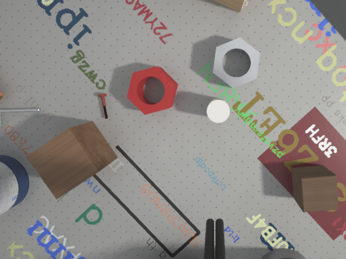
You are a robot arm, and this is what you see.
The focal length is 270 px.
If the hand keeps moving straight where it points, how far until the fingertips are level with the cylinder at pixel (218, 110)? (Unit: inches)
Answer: It's 2.9 inches.
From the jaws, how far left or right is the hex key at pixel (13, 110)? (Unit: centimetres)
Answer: 19.3 centimetres to the left, approximately.
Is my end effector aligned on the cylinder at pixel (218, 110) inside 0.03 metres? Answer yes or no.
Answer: No
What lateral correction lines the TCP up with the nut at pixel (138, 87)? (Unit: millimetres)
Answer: I'd say 69 millimetres to the left.
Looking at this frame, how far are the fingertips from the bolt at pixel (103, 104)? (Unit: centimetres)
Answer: It measures 16.1 centimetres.
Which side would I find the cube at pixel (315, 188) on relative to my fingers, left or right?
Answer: Right.
